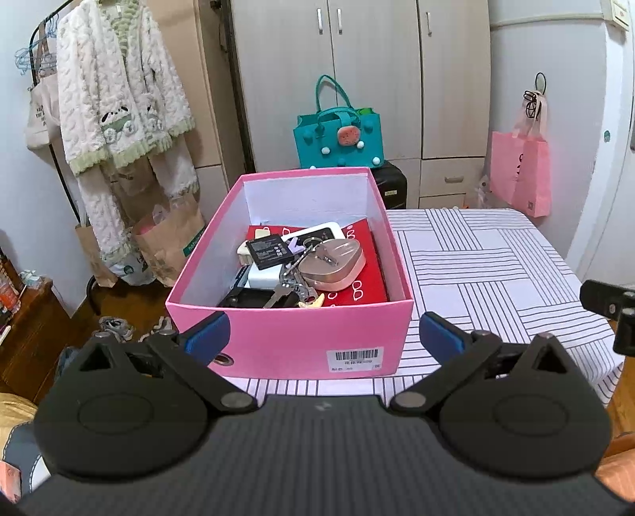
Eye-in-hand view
> Now determine: the robe or the spot at pixel [210, 232], which is farther from the camera? Tell me briefly.
The robe, I'd say.
> Where in the image can you see the red flat case?
[365, 278]
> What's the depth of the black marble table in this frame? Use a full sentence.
The camera can't see the black marble table from here.
> Give a pixel on the striped table, and its distance along the optical axis in centimetres.
[496, 270], 39.4 cm
> Can you see a pink box? Return a boolean.
true
